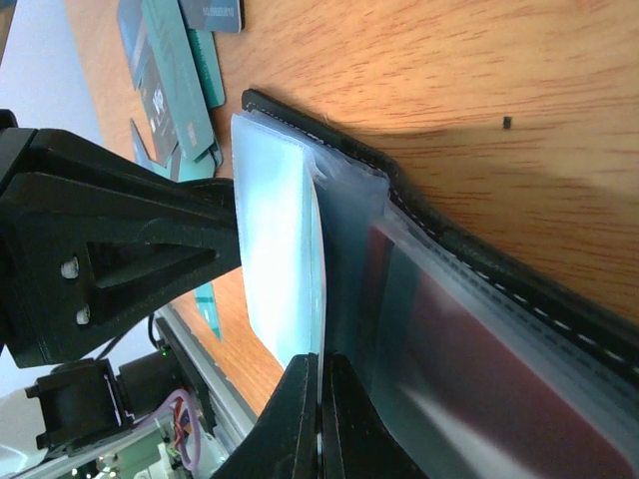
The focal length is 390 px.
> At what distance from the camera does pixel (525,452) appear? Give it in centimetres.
6.9 centimetres.
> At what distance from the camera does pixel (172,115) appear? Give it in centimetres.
20.7 centimetres.
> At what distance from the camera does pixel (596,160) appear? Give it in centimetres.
5.3 centimetres.
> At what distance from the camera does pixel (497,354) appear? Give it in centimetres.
6.9 centimetres.
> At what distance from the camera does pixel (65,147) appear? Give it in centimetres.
13.2 centimetres.
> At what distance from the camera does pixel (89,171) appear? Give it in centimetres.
13.5 centimetres.
